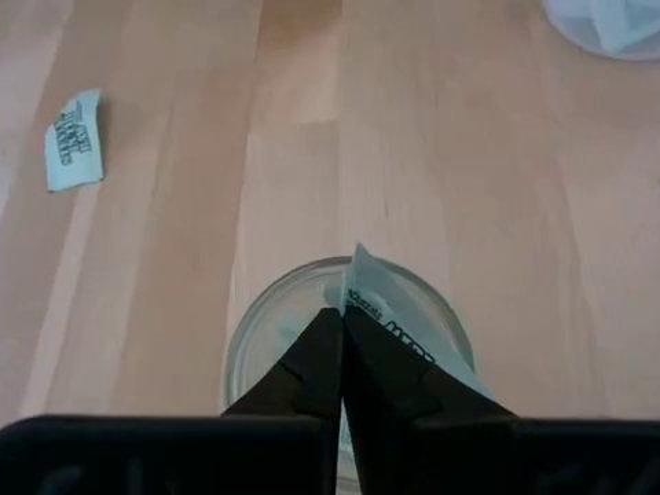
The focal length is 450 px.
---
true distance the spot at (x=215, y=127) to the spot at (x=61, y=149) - 89 mm
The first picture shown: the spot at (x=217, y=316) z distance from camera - 188 mm
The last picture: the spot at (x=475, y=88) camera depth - 209 mm
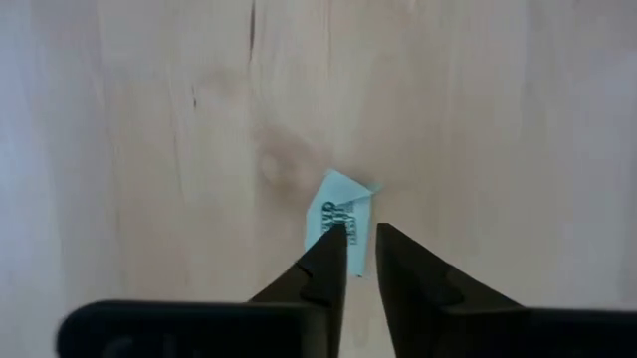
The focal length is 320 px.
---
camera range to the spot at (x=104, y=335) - 37 mm
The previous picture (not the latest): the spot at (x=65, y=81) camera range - 266 mm
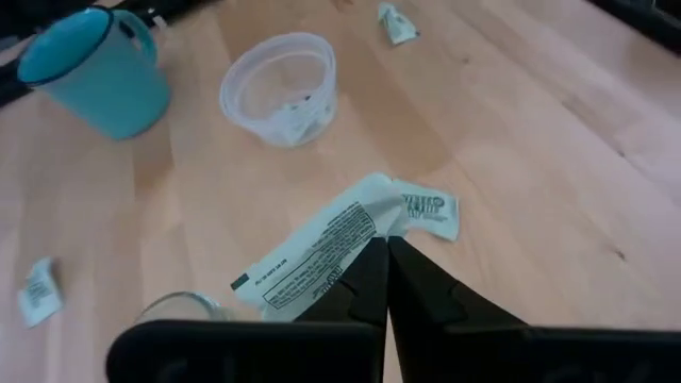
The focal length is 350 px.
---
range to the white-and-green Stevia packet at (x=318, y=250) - 113 mm
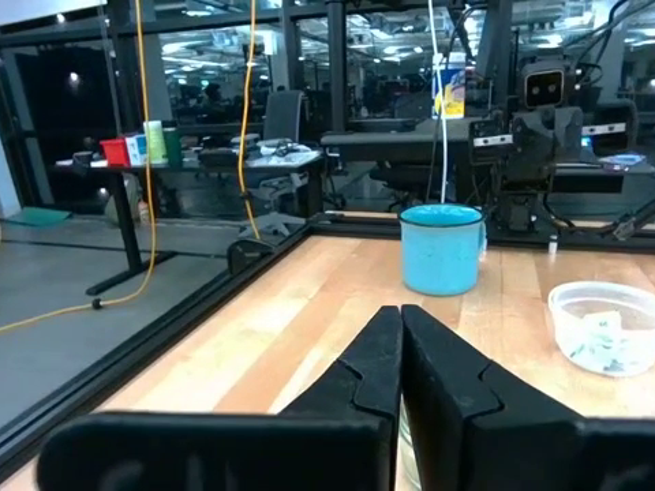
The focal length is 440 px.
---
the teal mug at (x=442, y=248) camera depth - 529 mm
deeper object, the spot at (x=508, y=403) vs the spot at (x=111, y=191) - The spot at (x=111, y=191)
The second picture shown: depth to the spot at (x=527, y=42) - 161 mm
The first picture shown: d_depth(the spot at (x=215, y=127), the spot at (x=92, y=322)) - 32 mm
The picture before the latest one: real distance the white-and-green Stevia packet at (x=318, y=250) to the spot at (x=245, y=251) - 191 mm
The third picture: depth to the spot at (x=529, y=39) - 312 mm
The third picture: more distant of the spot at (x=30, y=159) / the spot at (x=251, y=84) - The spot at (x=30, y=159)
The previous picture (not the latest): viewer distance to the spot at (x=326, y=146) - 316 mm
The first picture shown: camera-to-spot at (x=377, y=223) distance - 192 mm
